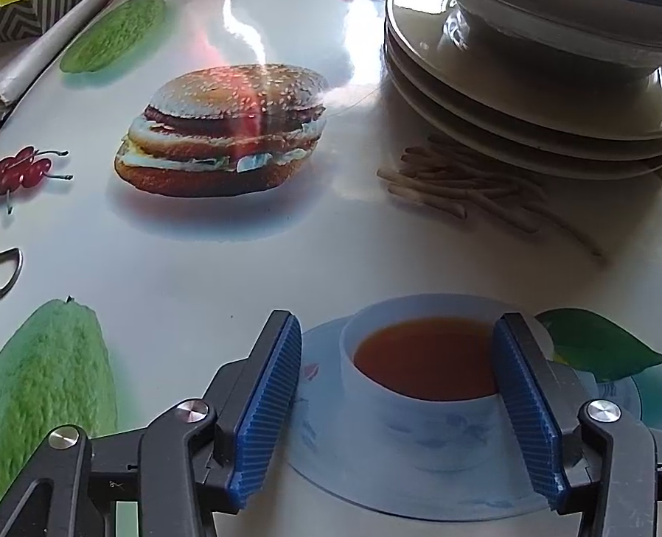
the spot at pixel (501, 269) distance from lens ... 5.4 in
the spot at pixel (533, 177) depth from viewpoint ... 6.0 in
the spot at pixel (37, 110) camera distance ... 8.4 in
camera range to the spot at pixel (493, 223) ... 5.7 in
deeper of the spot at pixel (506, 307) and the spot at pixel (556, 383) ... the spot at pixel (506, 307)
